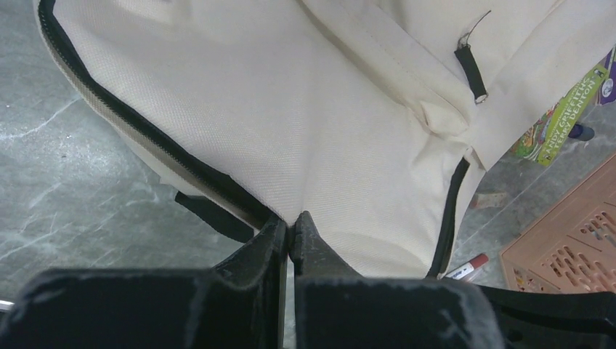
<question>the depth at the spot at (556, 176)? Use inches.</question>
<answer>Roughly 18.8 in.</answer>
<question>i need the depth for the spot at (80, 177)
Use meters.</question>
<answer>The spot at (80, 177) sits about 0.230 m away.</answer>
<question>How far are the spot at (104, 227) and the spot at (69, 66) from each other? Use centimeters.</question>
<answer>The distance is about 16.0 cm.</answer>
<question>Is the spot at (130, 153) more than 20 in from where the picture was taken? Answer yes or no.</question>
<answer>no</answer>
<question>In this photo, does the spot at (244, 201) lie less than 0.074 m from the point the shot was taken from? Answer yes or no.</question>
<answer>no</answer>
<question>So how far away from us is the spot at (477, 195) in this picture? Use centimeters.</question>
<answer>The depth is 40.6 cm.</answer>
